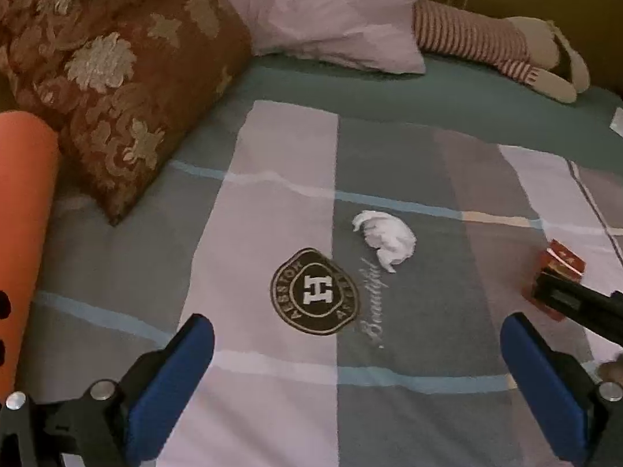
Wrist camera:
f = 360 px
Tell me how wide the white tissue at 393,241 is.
3.8 cm or so.
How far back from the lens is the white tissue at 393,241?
The depth is 32.7 cm.
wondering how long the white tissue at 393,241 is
It's about 5.8 cm long.
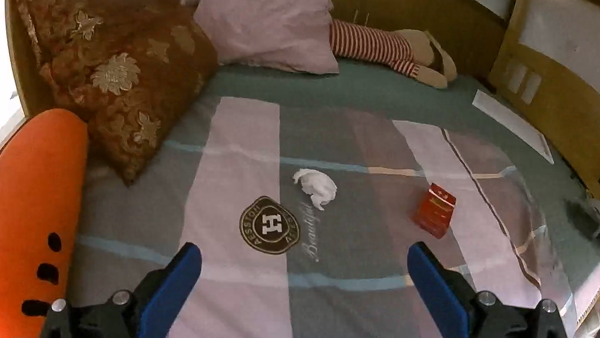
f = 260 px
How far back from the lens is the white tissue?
The depth is 34.6 cm.
